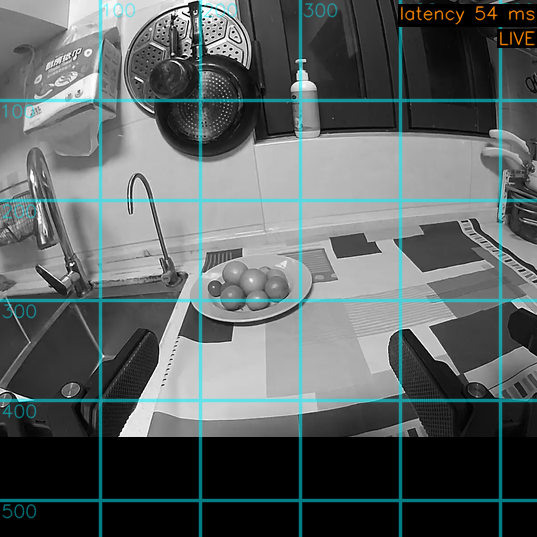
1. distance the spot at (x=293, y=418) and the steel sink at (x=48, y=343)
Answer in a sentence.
It comes to 56.5 centimetres.
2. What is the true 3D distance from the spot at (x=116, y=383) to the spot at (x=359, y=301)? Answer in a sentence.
They're about 42.0 centimetres apart.
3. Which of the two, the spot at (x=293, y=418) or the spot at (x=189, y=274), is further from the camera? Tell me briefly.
The spot at (x=189, y=274), I'd say.
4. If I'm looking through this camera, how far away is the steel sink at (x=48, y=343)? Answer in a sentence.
I'd estimate 43.7 centimetres.
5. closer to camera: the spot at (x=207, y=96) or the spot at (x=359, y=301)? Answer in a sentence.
The closer one is the spot at (x=359, y=301).
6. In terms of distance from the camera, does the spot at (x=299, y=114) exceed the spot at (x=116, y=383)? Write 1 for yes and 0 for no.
1
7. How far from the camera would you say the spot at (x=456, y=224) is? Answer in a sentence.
Its depth is about 62.9 centimetres.
